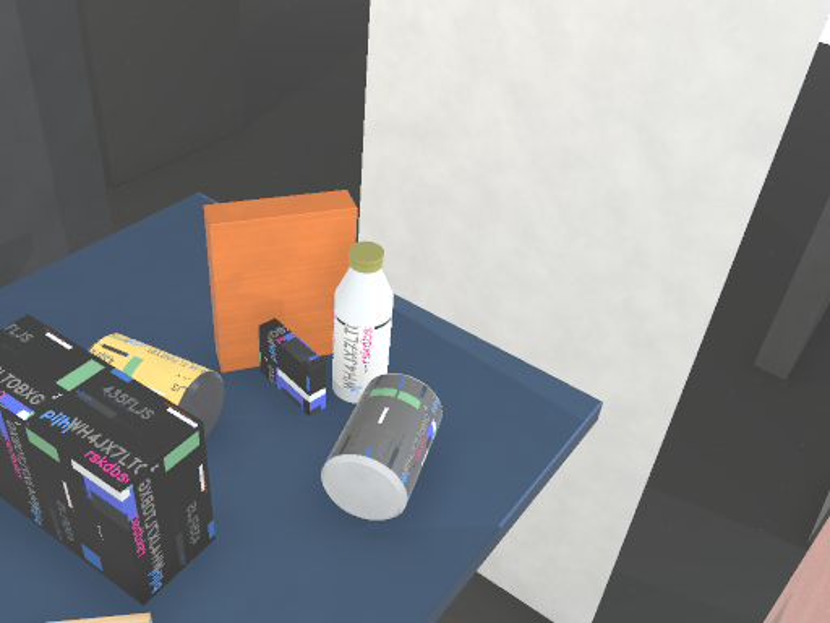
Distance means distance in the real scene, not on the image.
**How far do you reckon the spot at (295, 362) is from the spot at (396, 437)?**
137 millimeters

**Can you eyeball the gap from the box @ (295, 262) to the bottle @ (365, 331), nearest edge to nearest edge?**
23 millimeters

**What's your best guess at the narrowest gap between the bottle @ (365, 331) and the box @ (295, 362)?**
19 millimeters

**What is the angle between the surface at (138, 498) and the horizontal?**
90 degrees

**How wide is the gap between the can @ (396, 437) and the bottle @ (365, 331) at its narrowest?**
23 millimeters

